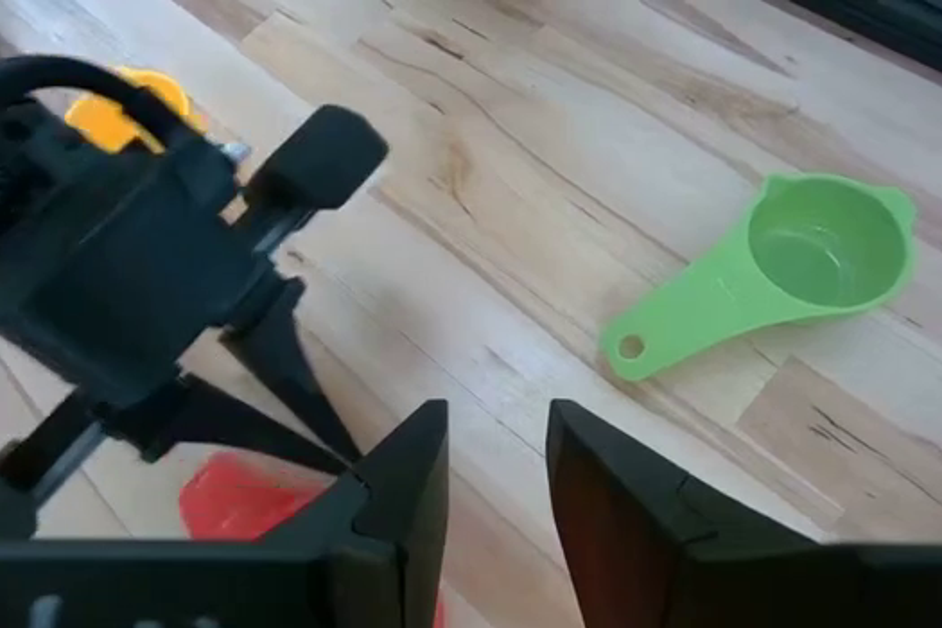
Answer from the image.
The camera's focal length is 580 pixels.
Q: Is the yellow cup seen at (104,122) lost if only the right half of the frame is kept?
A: yes
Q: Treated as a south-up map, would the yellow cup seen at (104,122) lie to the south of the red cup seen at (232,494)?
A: yes
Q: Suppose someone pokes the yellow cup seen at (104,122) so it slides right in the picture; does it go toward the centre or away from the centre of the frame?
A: toward the centre
